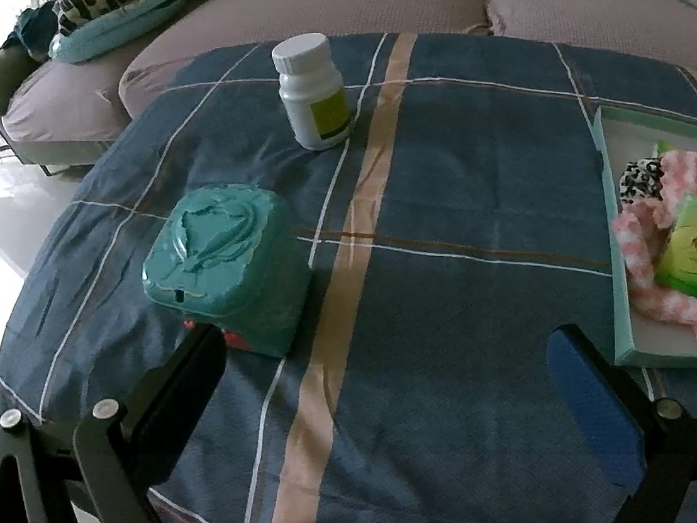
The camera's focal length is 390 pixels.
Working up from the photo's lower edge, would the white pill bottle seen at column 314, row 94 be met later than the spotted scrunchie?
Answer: yes
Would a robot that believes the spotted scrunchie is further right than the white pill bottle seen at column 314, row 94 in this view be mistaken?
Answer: no
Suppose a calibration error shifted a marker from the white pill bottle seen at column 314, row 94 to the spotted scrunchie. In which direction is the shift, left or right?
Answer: right
